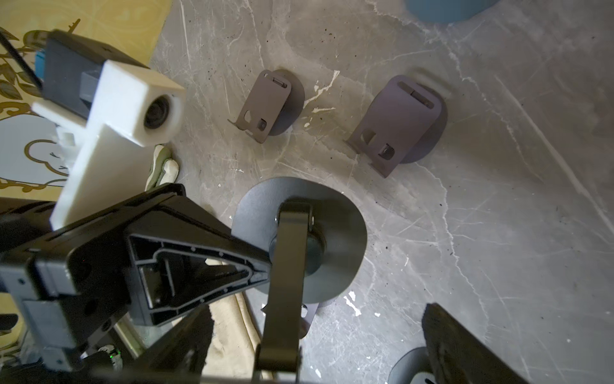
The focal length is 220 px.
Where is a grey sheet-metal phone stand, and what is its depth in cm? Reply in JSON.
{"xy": [399, 130], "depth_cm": 21.5}
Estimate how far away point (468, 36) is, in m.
0.218
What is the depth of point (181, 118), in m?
0.116
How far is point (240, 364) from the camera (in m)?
0.278
